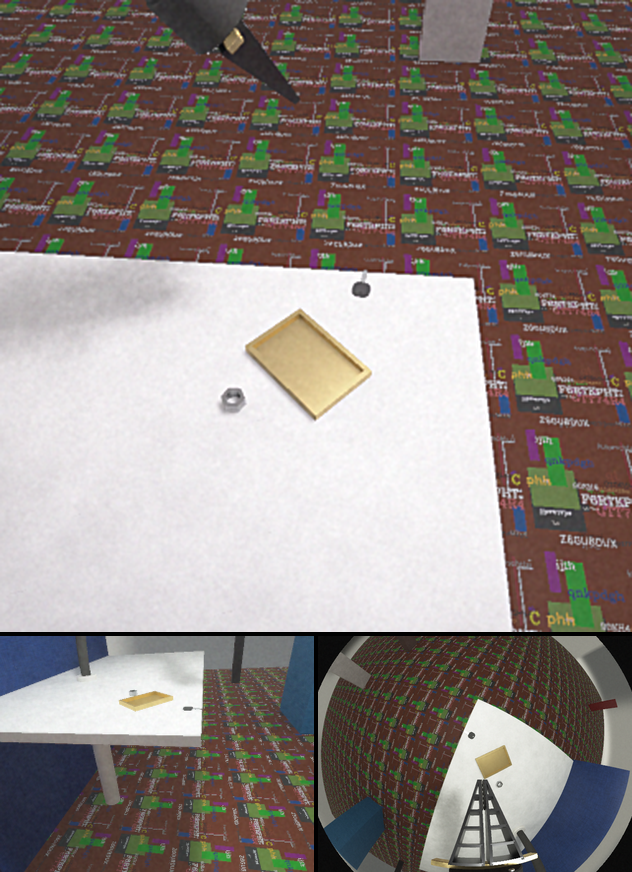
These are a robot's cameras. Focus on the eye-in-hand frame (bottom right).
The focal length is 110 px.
The spot at pixel <498, 640> nearer to the lens than the key near <470, 735>? True or false?
false
How far from the camera would you say the spot at pixel <512, 706> is? Answer in m.
around 1.16m
Is the camera more than 0.26m away from the tray near <493, 762>? True or false?
true
Which of these two is further from the camera: the nut near <499, 785>, the spot at pixel <429, 752>?
the spot at pixel <429, 752>
What depth would a depth sensor at the camera report for the spot at pixel <415, 683>? Answer in m.
around 0.97m
Is the spot at pixel <542, 769> at less than 0.9m from the camera? True or false?
true
How far away from the viewer does the spot at pixel <380, 690> sit? Answer in m.
around 0.88m
I'm wondering how far the key near <470, 735> is from the tray near <493, 762>. Answer in m.
around 0.15m
